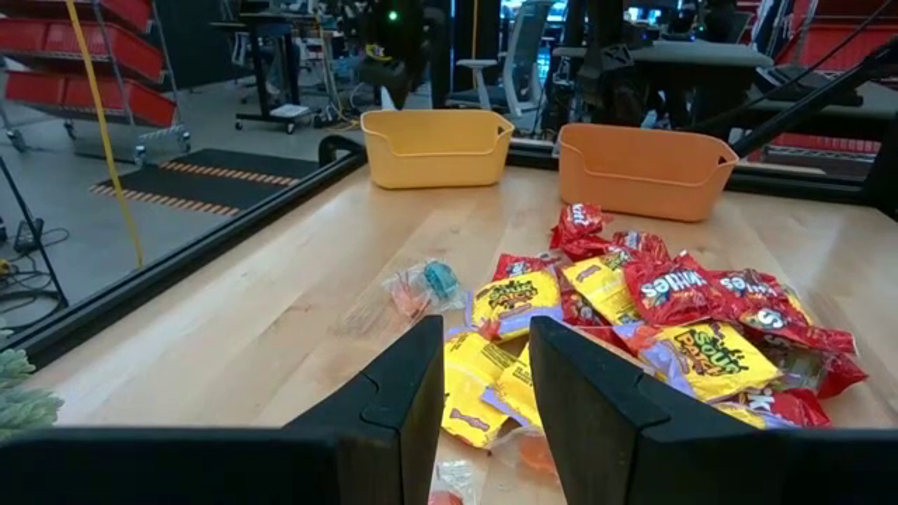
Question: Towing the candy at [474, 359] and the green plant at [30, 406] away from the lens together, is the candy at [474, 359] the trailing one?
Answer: no

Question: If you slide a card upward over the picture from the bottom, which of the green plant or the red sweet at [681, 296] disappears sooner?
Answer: the green plant

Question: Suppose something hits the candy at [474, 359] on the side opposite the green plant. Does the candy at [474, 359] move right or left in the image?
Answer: left

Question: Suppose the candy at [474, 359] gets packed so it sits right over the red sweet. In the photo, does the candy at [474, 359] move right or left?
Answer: right

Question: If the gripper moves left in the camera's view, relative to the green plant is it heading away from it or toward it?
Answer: toward it

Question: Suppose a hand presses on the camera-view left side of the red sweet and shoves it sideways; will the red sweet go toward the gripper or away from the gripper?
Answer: away from the gripper

